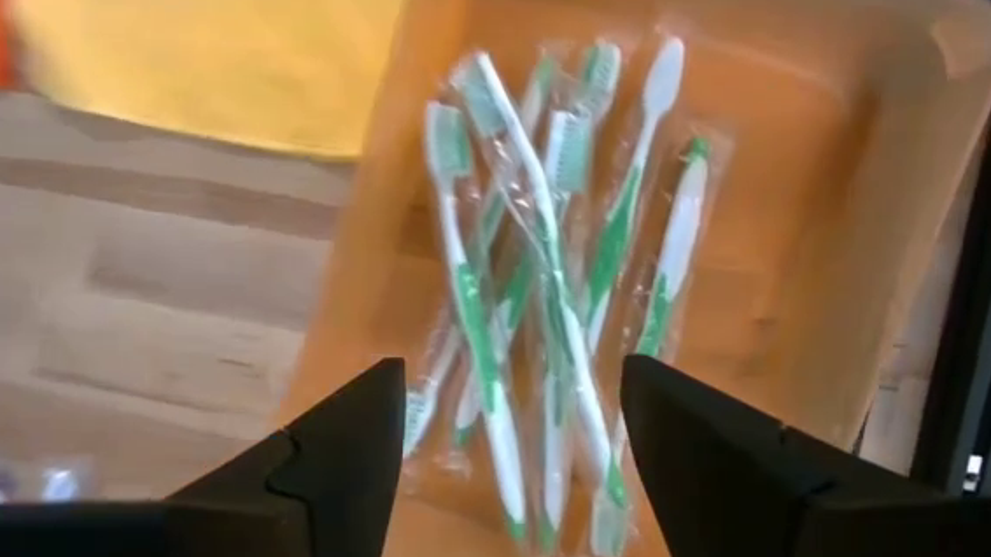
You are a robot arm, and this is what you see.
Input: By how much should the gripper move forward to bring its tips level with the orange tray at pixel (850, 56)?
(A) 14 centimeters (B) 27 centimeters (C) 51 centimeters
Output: A
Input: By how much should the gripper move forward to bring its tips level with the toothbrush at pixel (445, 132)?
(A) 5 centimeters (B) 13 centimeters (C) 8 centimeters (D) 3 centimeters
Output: B
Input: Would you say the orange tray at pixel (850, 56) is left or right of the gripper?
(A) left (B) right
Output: B
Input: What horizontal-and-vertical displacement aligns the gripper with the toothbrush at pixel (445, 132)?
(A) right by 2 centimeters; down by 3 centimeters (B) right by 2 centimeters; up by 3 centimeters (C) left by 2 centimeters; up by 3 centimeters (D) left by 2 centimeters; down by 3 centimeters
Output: C
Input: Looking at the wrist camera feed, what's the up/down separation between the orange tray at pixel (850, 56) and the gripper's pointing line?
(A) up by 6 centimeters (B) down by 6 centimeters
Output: A
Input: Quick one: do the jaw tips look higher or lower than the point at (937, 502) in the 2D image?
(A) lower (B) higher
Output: B
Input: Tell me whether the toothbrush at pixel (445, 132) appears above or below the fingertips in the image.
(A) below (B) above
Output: B
